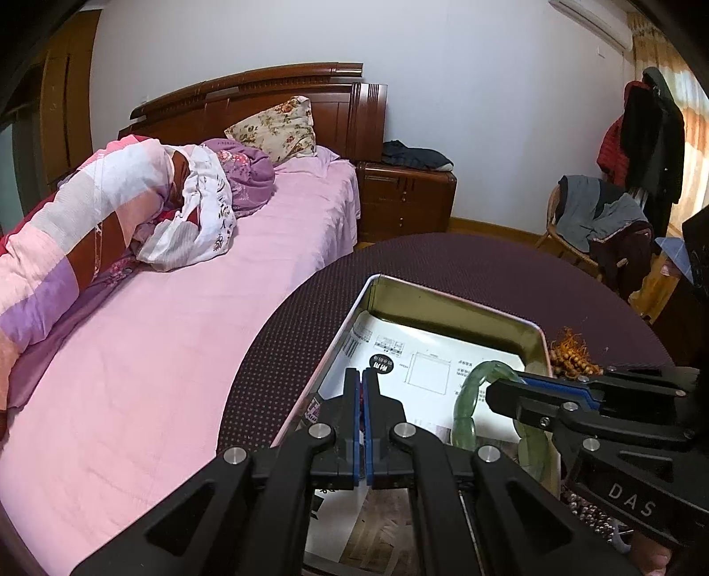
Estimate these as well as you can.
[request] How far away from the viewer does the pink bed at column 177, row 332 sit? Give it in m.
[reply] 0.395
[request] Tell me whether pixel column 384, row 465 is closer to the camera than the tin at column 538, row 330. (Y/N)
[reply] Y.
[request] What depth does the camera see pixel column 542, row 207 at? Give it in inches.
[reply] 65.2
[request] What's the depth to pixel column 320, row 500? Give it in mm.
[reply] 120
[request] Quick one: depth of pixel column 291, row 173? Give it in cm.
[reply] 111.3
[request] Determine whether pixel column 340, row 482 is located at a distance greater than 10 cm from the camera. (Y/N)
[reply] N.
